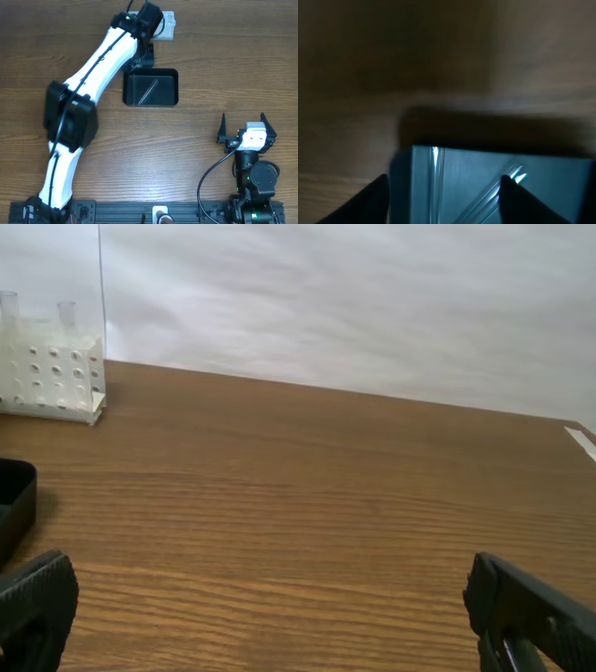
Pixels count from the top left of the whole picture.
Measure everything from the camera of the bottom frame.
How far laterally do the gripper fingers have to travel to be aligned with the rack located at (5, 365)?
Left 29.2 cm.
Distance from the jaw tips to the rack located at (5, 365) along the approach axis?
Roughly 30.5 cm.
